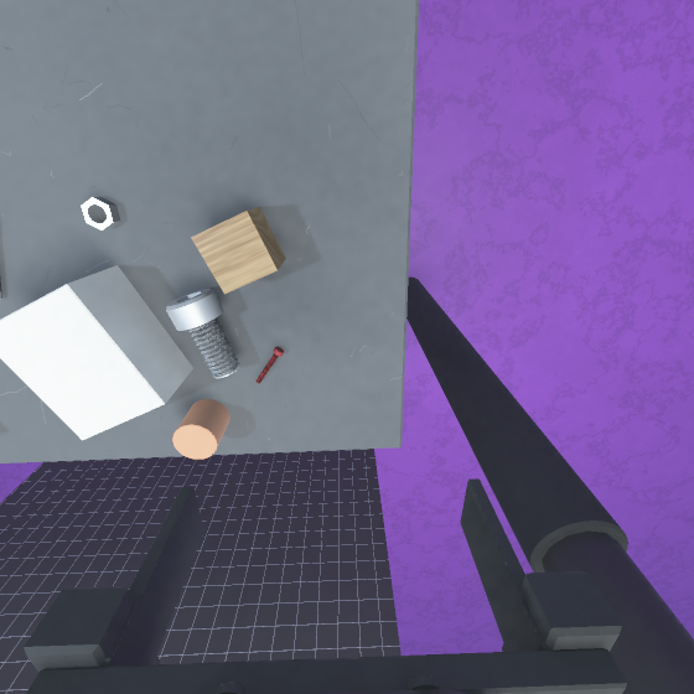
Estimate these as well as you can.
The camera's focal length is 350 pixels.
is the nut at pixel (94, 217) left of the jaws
Yes

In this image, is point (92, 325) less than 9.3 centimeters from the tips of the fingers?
No

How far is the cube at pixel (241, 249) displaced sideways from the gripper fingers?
Left 5.0 centimeters

